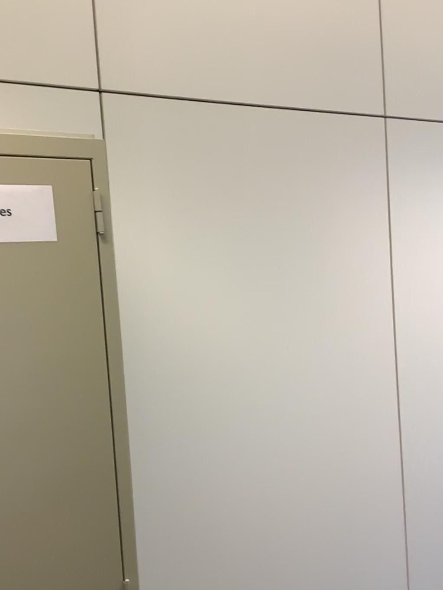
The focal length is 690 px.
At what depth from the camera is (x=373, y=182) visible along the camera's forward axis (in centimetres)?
254

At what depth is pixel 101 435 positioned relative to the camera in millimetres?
1378

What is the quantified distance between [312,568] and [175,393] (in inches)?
33.1

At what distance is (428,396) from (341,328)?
21.7 inches

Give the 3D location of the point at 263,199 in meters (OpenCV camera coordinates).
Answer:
(0.13, -0.31, 2.25)

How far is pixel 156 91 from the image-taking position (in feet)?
6.66

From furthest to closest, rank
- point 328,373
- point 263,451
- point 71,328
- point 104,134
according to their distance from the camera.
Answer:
point 328,373 → point 263,451 → point 104,134 → point 71,328

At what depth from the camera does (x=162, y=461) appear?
203cm

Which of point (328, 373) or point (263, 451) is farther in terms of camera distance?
point (328, 373)

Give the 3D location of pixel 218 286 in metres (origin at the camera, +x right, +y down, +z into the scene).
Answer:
(-0.01, -0.03, 2.15)

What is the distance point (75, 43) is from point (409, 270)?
1.47 metres

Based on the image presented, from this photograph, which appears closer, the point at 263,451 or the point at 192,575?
the point at 192,575

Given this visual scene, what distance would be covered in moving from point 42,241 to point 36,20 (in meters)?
0.81

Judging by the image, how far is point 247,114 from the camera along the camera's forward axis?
222cm

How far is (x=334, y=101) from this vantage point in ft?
7.97

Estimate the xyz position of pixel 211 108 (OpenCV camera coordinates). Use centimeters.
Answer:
(-3, -57, 214)

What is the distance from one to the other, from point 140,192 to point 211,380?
612mm

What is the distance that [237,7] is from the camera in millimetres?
2194

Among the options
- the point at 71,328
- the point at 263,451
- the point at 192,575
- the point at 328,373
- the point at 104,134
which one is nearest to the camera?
the point at 71,328

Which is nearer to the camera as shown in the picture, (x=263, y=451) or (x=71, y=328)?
(x=71, y=328)

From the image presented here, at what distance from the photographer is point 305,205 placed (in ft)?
7.72

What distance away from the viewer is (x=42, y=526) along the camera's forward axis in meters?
1.30

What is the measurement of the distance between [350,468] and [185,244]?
104cm
